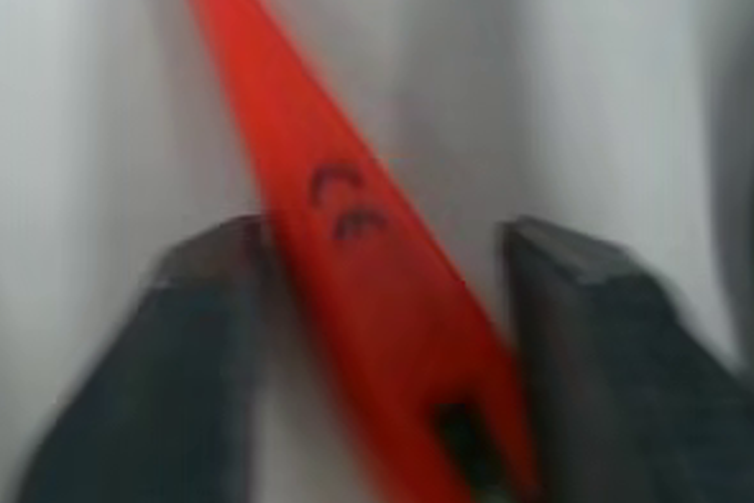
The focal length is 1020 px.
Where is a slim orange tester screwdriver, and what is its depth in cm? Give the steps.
Location: (379, 356)
Opposite edges: (309, 321), (450, 262)
Size in pixels = √((450 − 309)² + (321 − 262)²) = 153 px
Physical size ≈ 1.5 cm
Distance from the camera = focal length × physical size ÷ size in pixels = 1020 × 1.5 ÷ 153 = 10.0 cm
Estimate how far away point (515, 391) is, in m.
0.091
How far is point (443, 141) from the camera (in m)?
0.106
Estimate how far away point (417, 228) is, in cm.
9.6
